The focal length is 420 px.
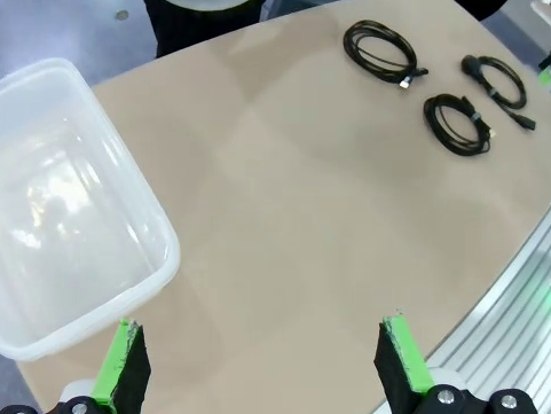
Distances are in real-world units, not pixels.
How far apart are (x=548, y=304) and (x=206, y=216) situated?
744 mm

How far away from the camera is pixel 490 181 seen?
26.12 inches

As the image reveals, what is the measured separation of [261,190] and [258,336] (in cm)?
19.5

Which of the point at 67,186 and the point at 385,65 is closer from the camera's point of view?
the point at 67,186

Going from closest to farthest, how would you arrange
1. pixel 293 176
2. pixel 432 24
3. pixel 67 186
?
pixel 67 186
pixel 293 176
pixel 432 24

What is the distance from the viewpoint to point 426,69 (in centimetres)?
74.0

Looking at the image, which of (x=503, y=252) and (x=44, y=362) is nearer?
(x=44, y=362)

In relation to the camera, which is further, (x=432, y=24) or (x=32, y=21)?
(x=32, y=21)

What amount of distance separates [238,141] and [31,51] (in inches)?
69.50

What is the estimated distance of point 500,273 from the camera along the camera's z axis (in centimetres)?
58.2

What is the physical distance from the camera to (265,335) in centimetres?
46.8

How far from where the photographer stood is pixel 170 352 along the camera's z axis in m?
0.44

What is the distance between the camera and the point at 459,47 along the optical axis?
2.764 feet

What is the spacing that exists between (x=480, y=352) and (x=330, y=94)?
0.53 m

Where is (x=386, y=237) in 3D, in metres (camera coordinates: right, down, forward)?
(0.155, 0.042, 0.564)

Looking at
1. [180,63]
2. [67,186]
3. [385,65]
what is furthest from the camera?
[385,65]

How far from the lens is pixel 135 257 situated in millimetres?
471

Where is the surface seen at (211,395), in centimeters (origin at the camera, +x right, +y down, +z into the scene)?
(-7.0, 20.8, 42.4)

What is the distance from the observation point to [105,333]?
42.9cm

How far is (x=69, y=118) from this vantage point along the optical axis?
1.710 feet

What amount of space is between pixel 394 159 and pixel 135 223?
398 millimetres

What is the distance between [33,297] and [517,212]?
2.450 feet

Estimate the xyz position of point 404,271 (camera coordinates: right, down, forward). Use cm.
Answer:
(17.8, 8.7, 54.6)
